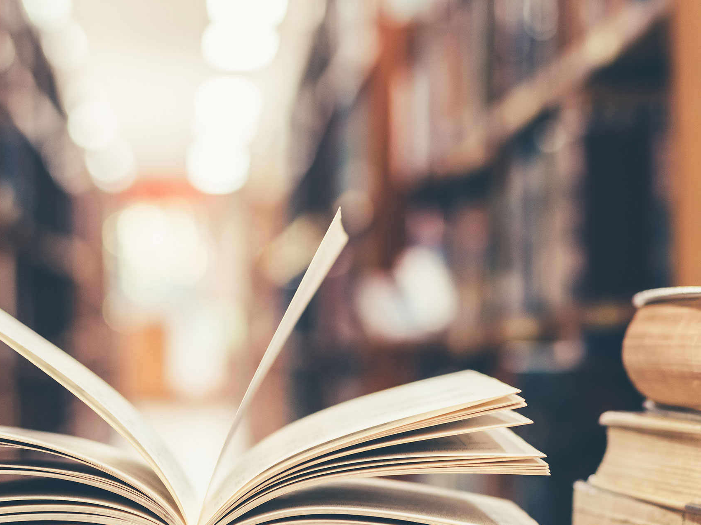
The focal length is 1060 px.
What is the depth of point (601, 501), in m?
0.444
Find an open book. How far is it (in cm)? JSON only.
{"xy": [159, 503], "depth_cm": 38.7}
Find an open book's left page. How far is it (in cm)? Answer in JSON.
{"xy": [86, 393], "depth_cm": 38.8}
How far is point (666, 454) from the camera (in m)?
0.409
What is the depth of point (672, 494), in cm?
40.4
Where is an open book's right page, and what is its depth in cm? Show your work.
Pixel: (357, 421)
Edge pixels: (206, 498), (497, 380)
Span in the image = √((497 - 206)² + (498 - 380)²) = 314 px
Real span ≈ 12.3 cm
Distance = focal length × real span / span in the image = 1060 × 12.3 / 314 = 41.5 cm
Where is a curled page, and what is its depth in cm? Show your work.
Pixel: (291, 317)
Edge pixels: (210, 483), (338, 209)
Span in the image = √((338 - 210)² + (483 - 209)²) = 302 px
Real span ≈ 11.7 cm
Distance = focal length × real span / span in the image = 1060 × 11.7 / 302 = 41.1 cm
